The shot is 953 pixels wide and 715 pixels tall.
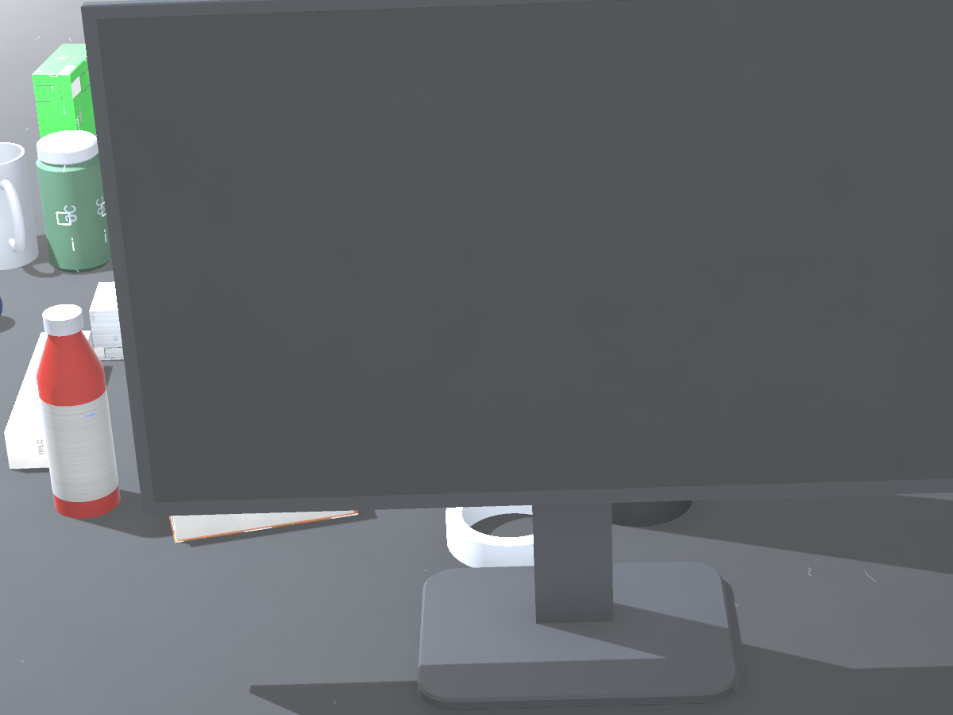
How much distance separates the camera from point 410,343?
1499 mm

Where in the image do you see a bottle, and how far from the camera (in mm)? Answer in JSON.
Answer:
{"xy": [76, 418], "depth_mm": 1747}

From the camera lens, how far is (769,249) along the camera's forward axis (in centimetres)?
146.6

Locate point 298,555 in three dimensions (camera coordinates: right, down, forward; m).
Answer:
(-0.136, 0.151, 1.723)

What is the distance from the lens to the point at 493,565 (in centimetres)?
168.7

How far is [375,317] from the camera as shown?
1.49 m

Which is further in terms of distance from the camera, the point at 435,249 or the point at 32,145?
the point at 32,145

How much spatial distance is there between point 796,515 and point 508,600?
25.6cm

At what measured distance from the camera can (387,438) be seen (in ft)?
5.02

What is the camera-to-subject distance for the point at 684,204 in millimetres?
1452

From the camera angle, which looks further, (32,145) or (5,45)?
(5,45)

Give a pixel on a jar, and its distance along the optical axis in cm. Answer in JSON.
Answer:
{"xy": [73, 201], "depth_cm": 217.4}

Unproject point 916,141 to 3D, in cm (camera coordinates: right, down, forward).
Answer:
(27.9, -13.7, 143.1)

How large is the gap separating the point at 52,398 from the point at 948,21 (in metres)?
0.75

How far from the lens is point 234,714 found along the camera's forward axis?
154.1cm

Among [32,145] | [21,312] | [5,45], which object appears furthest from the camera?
[5,45]

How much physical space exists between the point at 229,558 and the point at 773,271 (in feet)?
1.65

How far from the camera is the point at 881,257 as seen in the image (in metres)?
1.47

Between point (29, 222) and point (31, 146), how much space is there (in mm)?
322
